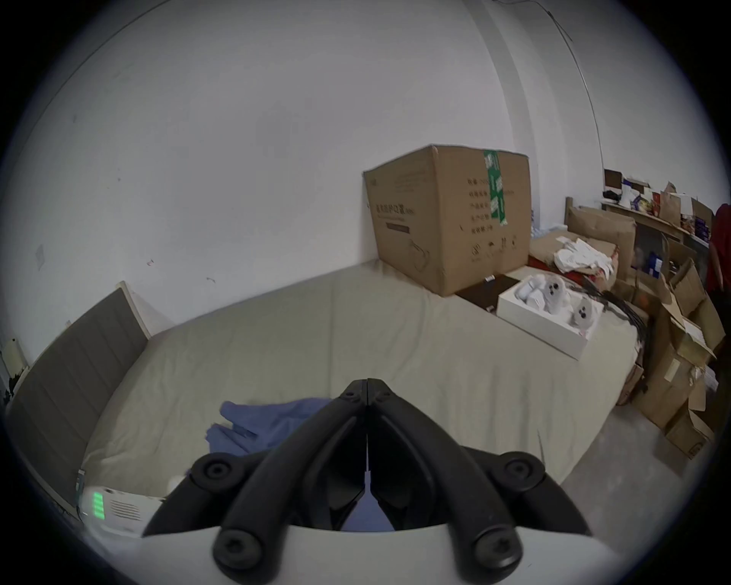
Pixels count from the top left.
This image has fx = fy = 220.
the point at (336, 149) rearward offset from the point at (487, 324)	41.2 centimeters
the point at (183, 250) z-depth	83.4 centimeters
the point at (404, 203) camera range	76.0 centimeters
